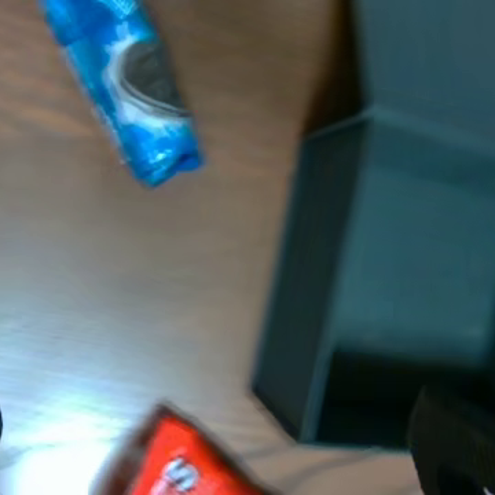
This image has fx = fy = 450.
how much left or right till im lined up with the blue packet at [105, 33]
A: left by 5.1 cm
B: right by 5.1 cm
A

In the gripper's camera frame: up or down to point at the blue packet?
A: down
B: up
B

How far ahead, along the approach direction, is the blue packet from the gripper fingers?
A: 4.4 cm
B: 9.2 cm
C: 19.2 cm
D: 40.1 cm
C

